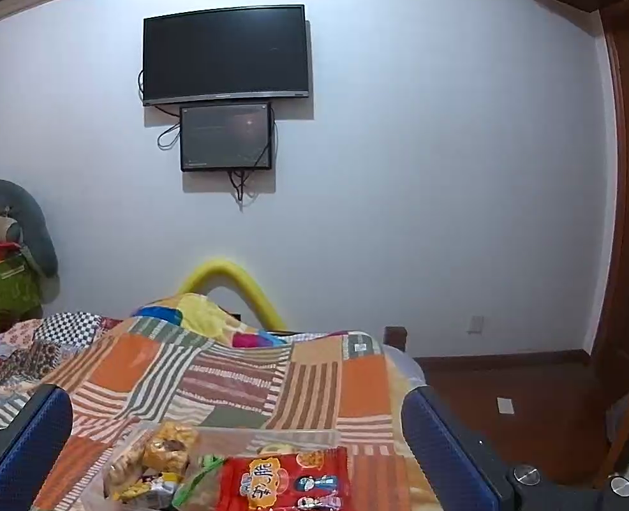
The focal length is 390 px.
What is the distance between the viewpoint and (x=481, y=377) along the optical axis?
72.11 inches

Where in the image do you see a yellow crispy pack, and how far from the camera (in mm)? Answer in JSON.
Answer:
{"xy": [170, 444], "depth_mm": 374}

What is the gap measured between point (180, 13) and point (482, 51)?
1.420m

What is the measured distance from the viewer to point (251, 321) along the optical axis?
1.809 metres

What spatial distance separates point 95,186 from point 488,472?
76.79 inches

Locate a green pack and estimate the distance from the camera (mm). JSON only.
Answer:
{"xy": [198, 481], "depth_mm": 308}

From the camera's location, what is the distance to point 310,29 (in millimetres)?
1573

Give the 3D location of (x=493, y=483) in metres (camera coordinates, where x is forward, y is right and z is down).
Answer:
(0.074, 0.044, 0.050)

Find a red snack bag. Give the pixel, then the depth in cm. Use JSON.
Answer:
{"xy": [284, 489], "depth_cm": 29.5}

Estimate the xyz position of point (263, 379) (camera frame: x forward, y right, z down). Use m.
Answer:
(0.787, -0.102, 0.257)

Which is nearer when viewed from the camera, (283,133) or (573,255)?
(283,133)

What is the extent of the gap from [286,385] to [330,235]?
1.053 metres

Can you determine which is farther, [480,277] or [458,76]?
[480,277]

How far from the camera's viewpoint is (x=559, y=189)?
1772mm

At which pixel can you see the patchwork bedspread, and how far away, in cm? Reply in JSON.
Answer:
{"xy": [182, 369], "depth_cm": 77.6}

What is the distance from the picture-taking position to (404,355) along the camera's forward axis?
36.86 inches

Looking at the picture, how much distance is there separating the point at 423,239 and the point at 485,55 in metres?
0.981

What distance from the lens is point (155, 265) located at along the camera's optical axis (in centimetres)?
175.1

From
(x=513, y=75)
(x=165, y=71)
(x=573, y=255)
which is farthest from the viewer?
(x=573, y=255)

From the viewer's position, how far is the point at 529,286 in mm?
1873

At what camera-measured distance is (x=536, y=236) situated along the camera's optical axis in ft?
5.965
